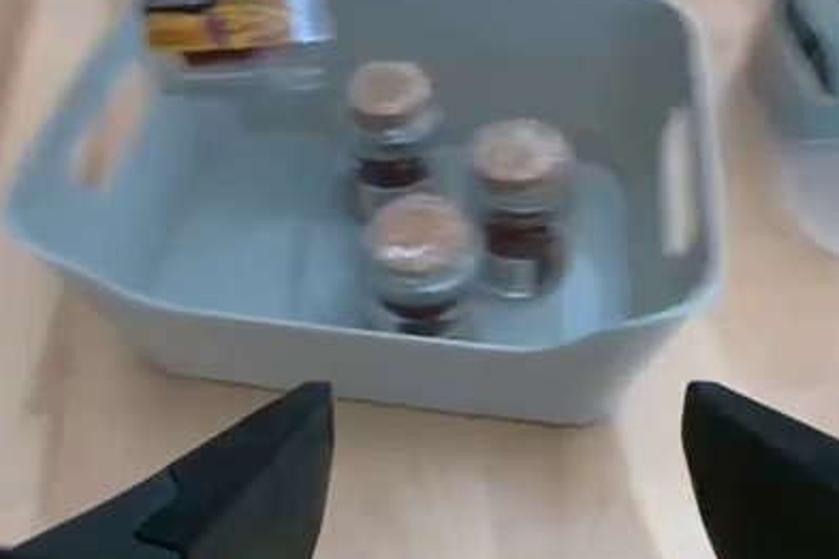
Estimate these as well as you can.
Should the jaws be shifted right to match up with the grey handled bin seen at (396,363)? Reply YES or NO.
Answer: NO
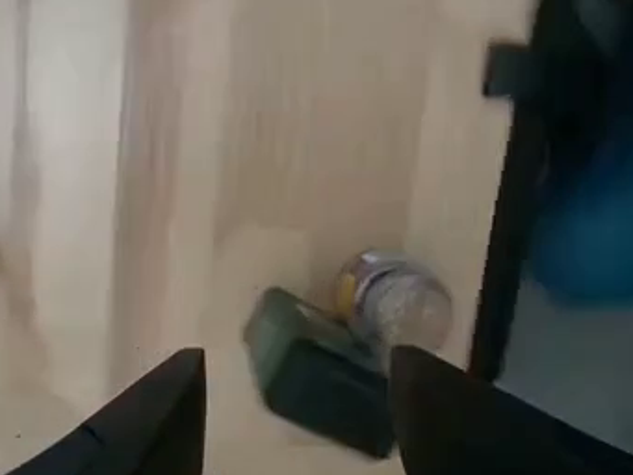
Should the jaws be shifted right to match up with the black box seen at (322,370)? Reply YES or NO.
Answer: YES
